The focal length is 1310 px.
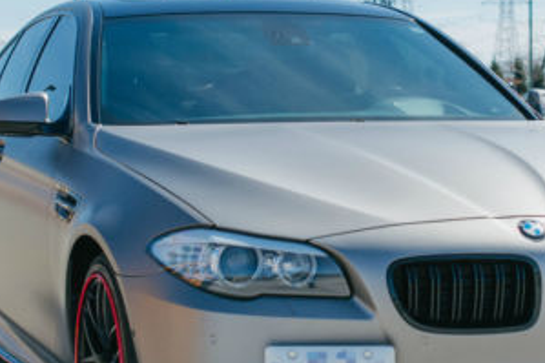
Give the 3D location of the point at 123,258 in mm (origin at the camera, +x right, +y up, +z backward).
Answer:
(-407, -209, -3586)

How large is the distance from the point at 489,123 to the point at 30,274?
67.5 inches

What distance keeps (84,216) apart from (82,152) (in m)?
0.39

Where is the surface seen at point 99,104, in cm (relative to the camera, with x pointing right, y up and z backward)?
(-59, 26, -448)

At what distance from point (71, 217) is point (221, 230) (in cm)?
83

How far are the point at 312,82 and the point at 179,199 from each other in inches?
52.2

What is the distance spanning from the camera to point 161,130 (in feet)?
13.9

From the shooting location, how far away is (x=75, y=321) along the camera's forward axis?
409cm

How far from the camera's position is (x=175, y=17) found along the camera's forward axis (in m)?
5.02

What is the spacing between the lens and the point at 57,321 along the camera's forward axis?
4302mm

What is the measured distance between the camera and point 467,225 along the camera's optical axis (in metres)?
3.41

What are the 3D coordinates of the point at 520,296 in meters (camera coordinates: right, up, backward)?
(0.63, -0.29, -3.35)

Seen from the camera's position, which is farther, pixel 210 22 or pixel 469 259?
pixel 210 22

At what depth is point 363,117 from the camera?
15.1 ft

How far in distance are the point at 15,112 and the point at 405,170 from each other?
4.91 feet

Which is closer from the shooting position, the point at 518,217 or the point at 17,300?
the point at 518,217

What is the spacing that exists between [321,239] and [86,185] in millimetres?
996

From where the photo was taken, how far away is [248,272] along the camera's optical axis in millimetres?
3338

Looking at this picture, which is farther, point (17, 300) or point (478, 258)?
point (17, 300)

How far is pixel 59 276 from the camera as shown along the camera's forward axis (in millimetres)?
4220

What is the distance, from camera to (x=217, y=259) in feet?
11.0
